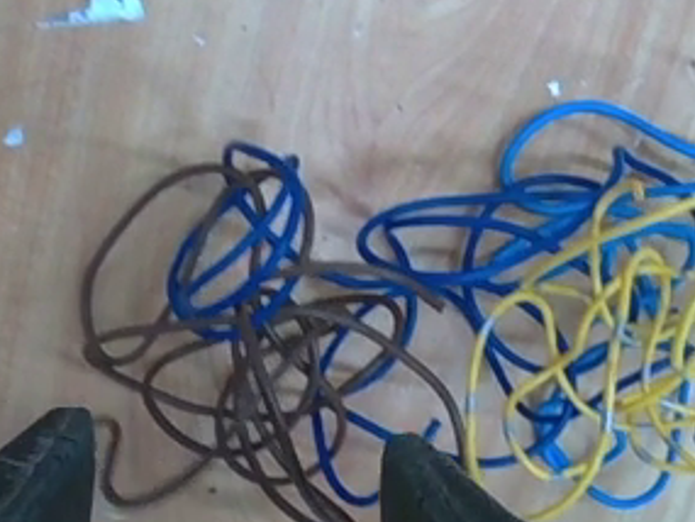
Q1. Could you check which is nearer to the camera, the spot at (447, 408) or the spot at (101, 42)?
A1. The nearer one is the spot at (101, 42).

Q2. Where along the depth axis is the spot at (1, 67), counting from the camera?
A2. Roughly 7.0 inches.

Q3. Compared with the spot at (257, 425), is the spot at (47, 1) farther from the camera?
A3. no

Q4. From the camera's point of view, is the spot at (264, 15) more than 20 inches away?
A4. no

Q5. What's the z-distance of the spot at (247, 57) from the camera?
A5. 7.5 inches, roughly.

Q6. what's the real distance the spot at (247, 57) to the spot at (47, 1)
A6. Around 1.4 inches, point to point.

